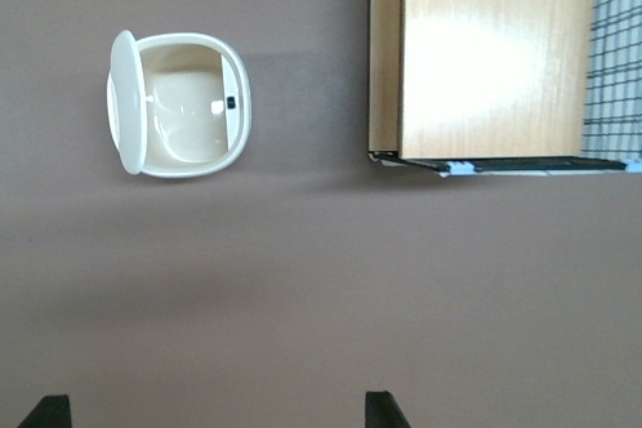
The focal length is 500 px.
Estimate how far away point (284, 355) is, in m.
0.632
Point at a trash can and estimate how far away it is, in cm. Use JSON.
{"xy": [177, 103], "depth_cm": 58.3}
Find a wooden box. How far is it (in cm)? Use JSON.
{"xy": [489, 32], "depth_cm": 41.1}
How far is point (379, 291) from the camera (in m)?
0.615
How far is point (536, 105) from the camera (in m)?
0.419
